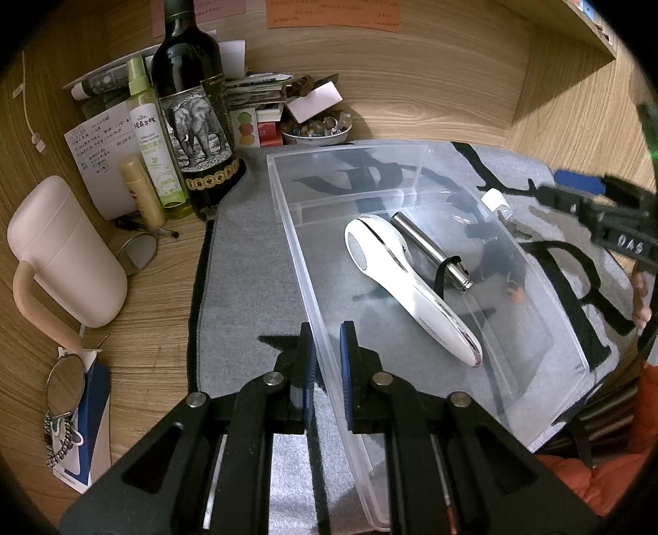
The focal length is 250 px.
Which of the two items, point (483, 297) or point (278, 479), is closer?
point (278, 479)

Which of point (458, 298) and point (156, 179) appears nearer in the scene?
point (458, 298)

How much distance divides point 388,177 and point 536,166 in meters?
0.393

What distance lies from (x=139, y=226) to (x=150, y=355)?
7.61 inches

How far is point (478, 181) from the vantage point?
0.328 m

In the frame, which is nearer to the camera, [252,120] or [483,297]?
[483,297]

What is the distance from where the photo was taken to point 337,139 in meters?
0.318

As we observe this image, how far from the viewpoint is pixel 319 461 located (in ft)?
0.420

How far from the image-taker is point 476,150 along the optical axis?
0.383m

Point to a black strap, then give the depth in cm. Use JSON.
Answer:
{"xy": [439, 276], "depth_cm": 20.5}

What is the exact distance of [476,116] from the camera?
1.305 feet

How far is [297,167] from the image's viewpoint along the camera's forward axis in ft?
0.687

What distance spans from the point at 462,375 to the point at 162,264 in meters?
0.309

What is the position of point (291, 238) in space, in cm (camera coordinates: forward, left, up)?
(14.2, 2.2, 1.6)

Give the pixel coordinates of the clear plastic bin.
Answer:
[411,173]

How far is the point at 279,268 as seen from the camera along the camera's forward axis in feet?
0.728

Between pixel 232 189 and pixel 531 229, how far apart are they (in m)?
0.394

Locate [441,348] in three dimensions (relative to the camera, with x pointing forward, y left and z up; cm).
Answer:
(17.9, -8.9, -6.5)

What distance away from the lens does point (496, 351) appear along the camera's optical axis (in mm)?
174
